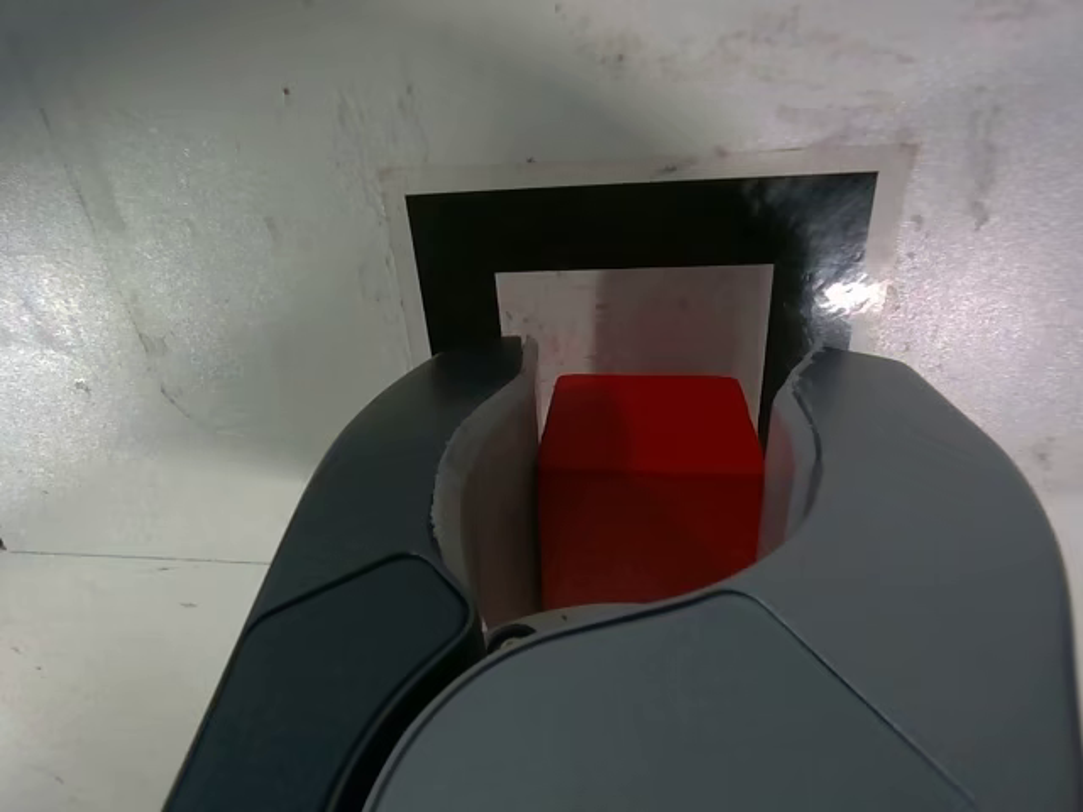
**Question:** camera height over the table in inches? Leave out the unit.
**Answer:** 5.6

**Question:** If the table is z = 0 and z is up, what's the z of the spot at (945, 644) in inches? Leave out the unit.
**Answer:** 4.0

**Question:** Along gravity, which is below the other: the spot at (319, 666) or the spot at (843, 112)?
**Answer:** spot at (843, 112)

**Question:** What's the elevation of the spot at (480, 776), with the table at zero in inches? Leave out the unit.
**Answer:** 4.5

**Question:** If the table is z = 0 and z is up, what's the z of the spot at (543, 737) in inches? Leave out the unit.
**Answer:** 4.3

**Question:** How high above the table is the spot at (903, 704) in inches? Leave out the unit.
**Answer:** 4.2

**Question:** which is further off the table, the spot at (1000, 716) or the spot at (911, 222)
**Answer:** spot at (1000, 716)

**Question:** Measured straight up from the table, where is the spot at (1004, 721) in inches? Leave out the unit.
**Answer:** 4.2

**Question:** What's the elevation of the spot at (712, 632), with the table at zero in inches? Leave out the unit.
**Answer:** 3.9

